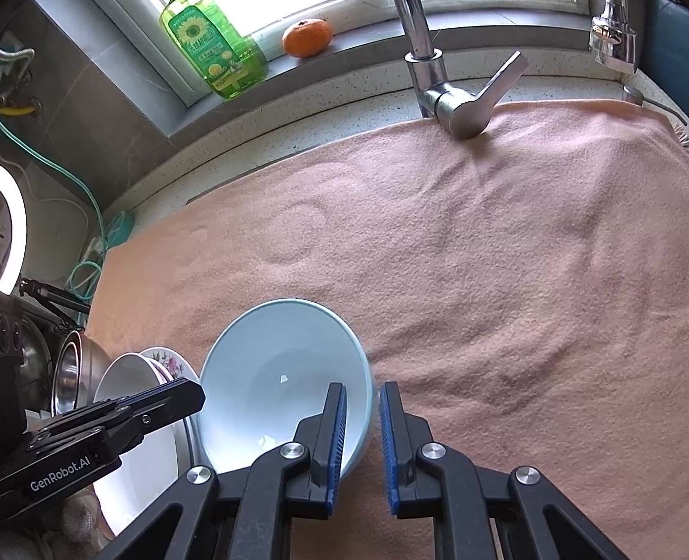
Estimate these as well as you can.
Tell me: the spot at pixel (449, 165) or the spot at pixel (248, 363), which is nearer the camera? Going with the spot at pixel (248, 363).
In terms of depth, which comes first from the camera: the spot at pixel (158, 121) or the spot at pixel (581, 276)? Looks like the spot at pixel (581, 276).
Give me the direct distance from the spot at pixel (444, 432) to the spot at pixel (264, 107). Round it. roughly 0.48 m
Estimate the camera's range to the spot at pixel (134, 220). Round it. Depth: 0.56 m.
